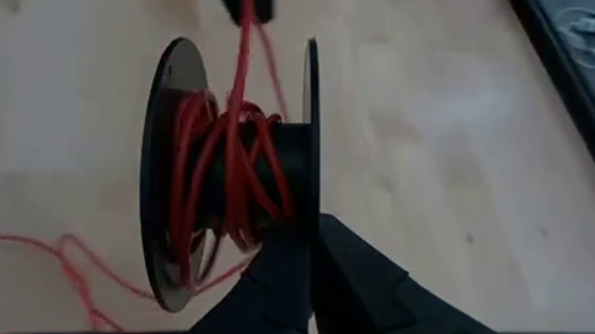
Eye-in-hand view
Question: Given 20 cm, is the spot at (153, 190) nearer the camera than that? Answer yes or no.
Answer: yes

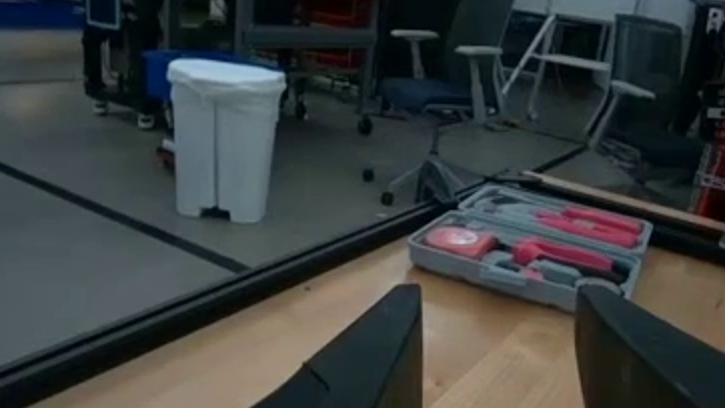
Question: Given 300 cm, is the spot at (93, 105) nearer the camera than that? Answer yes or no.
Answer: no

